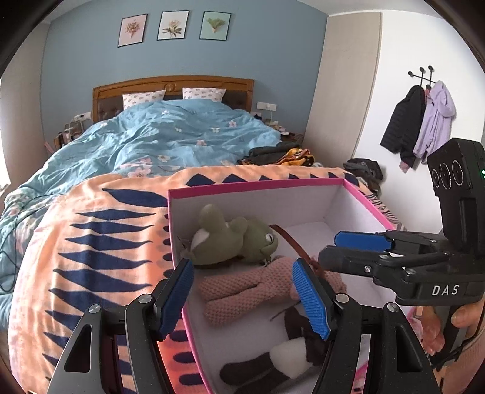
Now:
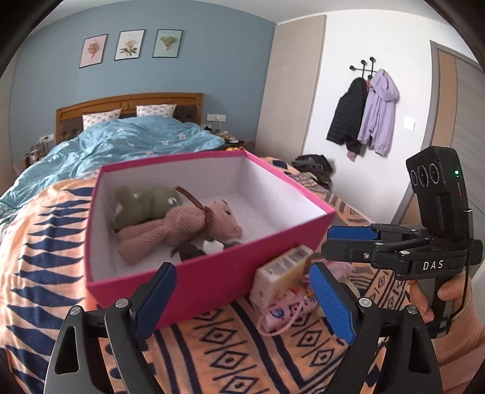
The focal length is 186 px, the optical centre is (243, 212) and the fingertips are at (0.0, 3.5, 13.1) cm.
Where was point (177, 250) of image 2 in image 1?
[281, 317]
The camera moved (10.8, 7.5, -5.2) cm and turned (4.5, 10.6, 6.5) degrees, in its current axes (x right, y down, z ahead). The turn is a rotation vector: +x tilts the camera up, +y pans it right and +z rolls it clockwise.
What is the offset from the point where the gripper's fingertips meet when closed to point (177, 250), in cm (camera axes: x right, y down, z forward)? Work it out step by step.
Match in image 1: (281, 317)
Lens distortion: too large to triangulate
Depth by eye ≈ 23.0 cm
Right of the camera ≈ -8.6 cm
Down from the camera ≈ 5.0 cm
Offset = (right, down, depth) − fingertips = (-8.6, 5.0, 23.0) − (0.0, 3.5, 13.1) = (-8.6, 1.5, 9.9) cm
Would the fingertips close on that exact spot? no
